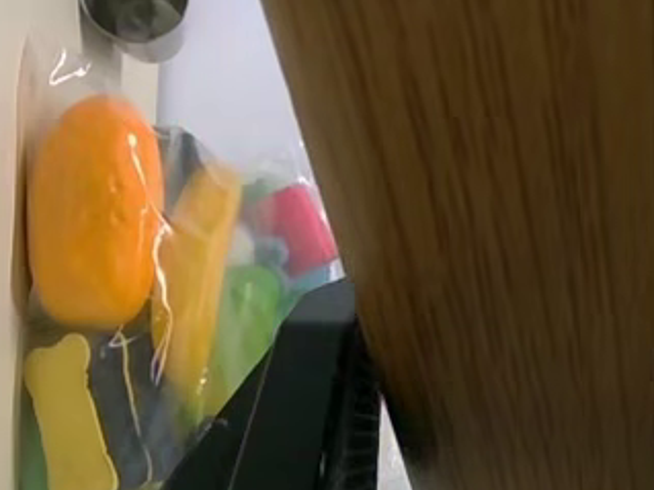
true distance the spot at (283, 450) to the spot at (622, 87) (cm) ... 3.8
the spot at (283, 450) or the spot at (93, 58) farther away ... spot at (93, 58)
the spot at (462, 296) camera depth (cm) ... 6.7
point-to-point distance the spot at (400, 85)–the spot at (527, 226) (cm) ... 1.5
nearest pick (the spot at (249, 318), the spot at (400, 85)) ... spot at (400, 85)
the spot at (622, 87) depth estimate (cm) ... 5.3
